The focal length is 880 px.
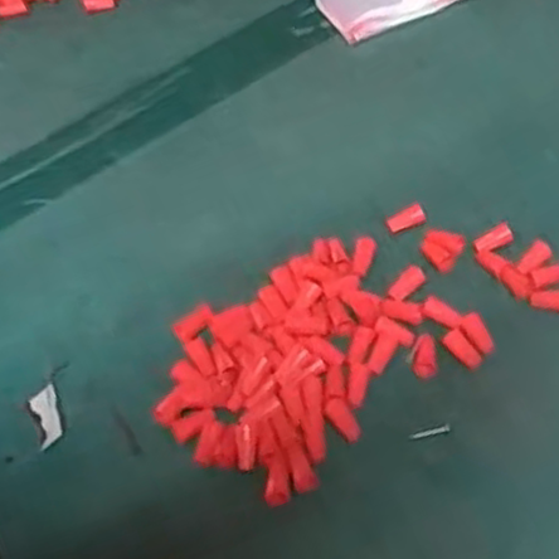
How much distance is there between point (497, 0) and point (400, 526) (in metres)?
0.427

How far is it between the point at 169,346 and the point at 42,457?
8.4 centimetres

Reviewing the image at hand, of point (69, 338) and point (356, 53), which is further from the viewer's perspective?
point (356, 53)

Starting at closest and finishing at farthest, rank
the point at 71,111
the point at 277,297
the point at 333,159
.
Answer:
1. the point at 277,297
2. the point at 333,159
3. the point at 71,111

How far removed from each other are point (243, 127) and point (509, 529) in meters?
0.343

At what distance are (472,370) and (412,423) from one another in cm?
4.5

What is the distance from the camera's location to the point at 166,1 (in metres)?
0.745

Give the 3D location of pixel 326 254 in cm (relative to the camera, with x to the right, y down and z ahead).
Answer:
(2.7, -1.4, 50.4)

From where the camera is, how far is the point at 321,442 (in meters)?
0.430

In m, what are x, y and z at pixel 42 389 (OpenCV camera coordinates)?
(-0.125, 0.060, 0.491)

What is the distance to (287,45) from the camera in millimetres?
669

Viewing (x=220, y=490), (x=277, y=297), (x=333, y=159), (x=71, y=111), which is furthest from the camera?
(x=71, y=111)

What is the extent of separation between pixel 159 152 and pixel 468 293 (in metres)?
0.243

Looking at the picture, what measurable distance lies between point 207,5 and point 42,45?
0.132 meters

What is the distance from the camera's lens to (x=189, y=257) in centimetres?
53.4

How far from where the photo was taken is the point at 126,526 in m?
0.422

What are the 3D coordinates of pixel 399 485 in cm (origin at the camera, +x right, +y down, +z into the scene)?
(5.7, 9.8, 41.0)

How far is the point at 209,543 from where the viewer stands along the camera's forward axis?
0.413m

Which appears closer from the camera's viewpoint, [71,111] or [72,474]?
[72,474]

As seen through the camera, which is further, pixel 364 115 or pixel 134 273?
pixel 364 115

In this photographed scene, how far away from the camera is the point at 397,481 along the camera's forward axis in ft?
1.349

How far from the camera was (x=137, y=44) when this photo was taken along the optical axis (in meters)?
0.696

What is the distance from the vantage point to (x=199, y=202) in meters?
0.566
